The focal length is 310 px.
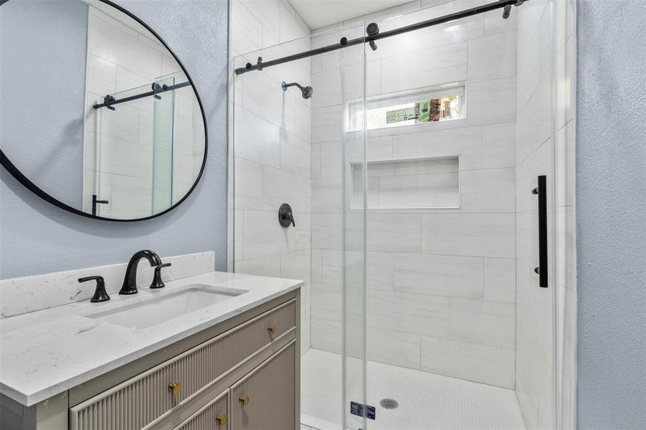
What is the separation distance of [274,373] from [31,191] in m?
1.00

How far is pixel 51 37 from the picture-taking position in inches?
39.0

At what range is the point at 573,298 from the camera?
41.8 inches

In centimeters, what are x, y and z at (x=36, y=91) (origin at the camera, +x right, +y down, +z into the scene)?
(-88, -38, 95)

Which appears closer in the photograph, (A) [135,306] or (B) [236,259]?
(A) [135,306]

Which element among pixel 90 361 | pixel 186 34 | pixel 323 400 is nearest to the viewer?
pixel 90 361

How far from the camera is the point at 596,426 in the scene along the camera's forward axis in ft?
2.96

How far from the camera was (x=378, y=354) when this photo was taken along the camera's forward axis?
2156 mm

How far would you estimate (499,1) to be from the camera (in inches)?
60.1

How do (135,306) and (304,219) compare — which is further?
(304,219)

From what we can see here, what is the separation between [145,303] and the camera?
1.10m

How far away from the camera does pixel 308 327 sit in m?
2.12

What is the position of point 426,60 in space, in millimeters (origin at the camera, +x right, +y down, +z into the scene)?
(689, -1031, 2064)

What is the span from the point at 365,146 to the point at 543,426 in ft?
4.93

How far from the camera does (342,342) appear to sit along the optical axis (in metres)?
1.65

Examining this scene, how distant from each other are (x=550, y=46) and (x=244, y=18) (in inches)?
63.4

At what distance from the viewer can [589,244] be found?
37.9 inches

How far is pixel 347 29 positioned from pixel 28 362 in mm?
1804

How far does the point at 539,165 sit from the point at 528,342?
908 mm

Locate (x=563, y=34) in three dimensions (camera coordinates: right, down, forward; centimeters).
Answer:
(90, -68, 116)

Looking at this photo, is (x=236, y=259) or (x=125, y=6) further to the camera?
(x=236, y=259)

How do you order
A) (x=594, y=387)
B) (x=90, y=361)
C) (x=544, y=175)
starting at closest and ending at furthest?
1. (x=90, y=361)
2. (x=594, y=387)
3. (x=544, y=175)

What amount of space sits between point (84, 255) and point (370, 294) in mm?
1664
